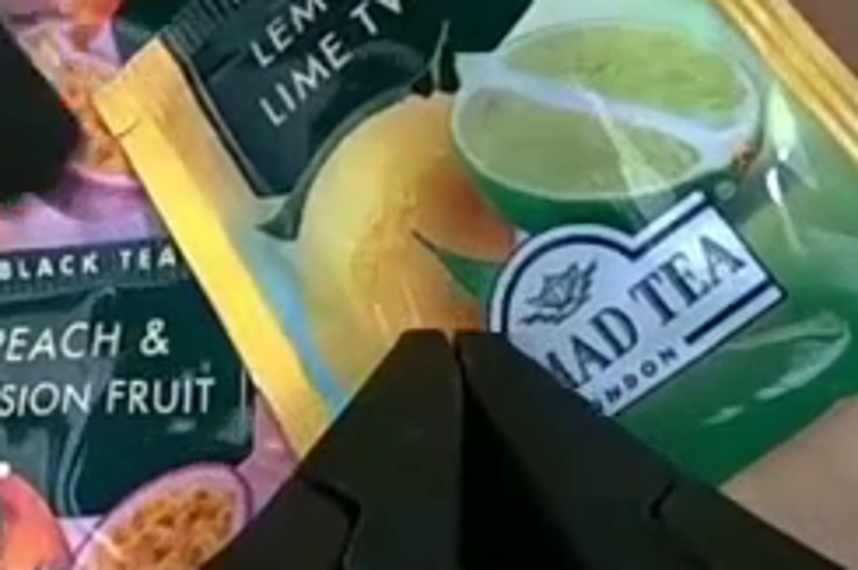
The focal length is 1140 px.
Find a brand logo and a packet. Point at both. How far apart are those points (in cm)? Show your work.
Brand logo: pixel (614, 305), depth ≈ 9.8 cm
Packet: pixel (516, 127), depth ≈ 10.6 cm
Offset across the image ≈ 1.7 cm
Depth offset = 10.6 - 9.8 = 0.8 cm
Straight-line distance = sqrt(offset across the image^2 + depth offset^2) = sqrt(1.7^2 + 0.8^2) = 1.9 cm
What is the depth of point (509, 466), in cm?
7.9
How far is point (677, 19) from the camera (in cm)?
10.1
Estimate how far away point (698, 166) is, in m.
0.097
